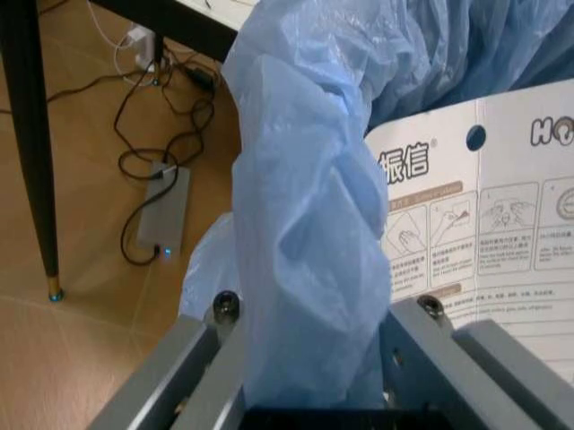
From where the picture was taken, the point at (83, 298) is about 84.2 cm away.
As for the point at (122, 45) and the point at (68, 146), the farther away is the point at (122, 45).
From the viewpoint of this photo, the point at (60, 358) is 76.6 cm away.
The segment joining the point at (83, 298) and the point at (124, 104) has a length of 61.5 cm.
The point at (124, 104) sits 117.1 cm from the camera.
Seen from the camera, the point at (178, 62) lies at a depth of 134.8 cm.
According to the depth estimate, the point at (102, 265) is 89.7 cm from the camera.
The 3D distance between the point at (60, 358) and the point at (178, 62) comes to 100.6 cm.
